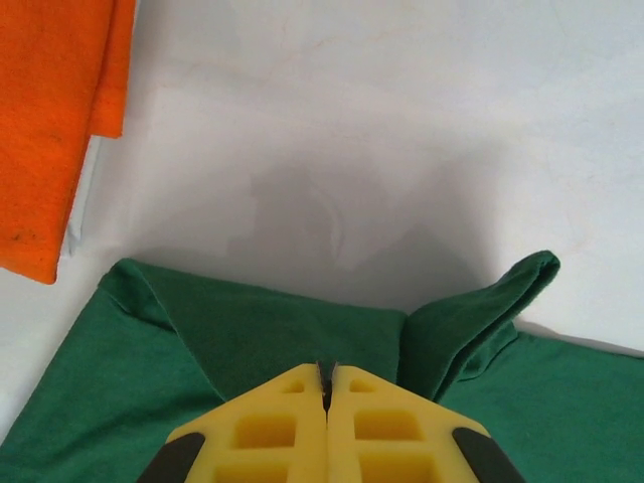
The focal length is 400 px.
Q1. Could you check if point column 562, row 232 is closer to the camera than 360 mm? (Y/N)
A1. Y.

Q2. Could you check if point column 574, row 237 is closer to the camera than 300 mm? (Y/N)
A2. Y.

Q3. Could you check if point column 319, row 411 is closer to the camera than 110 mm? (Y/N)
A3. Y.

